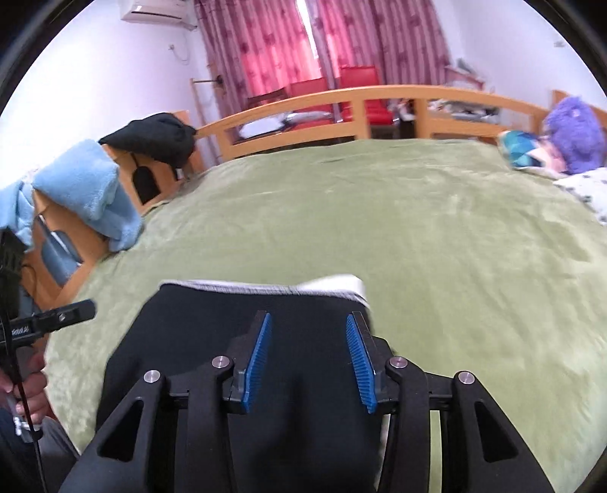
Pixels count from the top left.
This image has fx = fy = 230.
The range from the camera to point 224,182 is 85 cm.
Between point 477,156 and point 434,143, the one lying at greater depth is point 434,143.
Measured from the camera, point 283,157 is 89 cm away.
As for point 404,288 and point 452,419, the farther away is point 404,288.
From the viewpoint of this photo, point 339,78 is 163 cm away.
